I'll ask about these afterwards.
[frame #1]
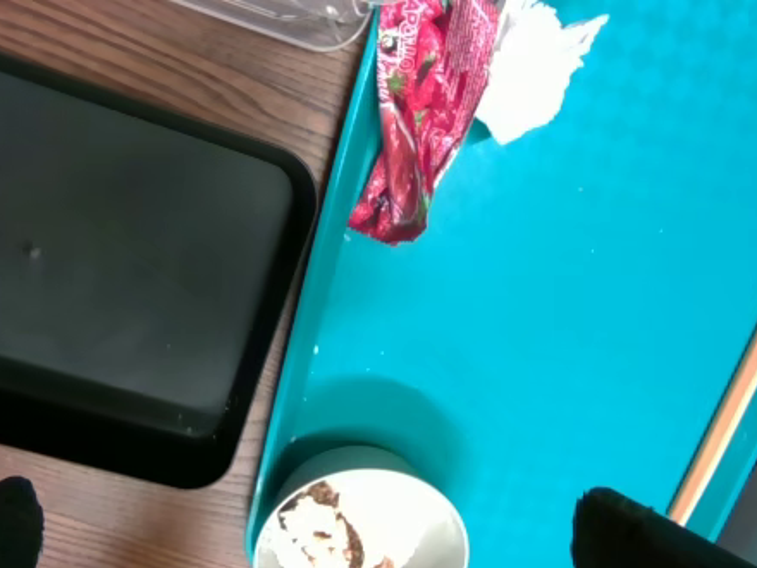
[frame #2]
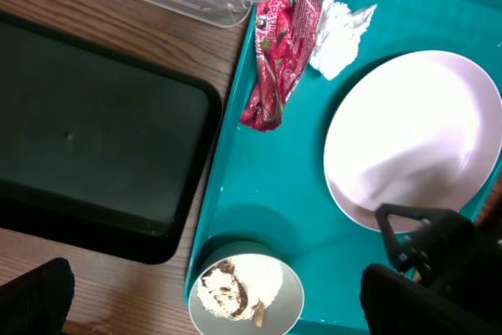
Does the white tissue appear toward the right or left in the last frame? Right
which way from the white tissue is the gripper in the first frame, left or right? Left
